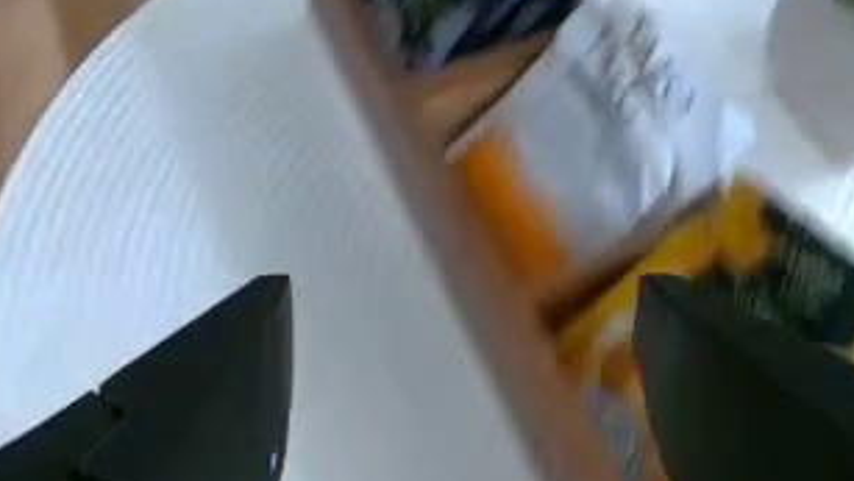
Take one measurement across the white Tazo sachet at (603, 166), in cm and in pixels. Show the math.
Actual size: about 6.6 cm
Opposite edges: (520, 79), (660, 226)
Size in the image = sqrt((660 - 520)^2 + (226 - 79)^2) = 203 px
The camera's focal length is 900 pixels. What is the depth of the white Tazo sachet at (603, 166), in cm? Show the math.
Distance from the camera = focal length * actual size / size in the image = 900 * 6.6 / 203 = 29.3 cm
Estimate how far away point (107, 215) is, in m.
0.322
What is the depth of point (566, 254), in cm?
28.3
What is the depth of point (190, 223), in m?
0.320
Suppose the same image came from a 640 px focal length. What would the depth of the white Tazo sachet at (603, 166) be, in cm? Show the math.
Distance from the camera = focal length * actual size / size in the image = 640 * 6.6 / 203 = 20.8 cm
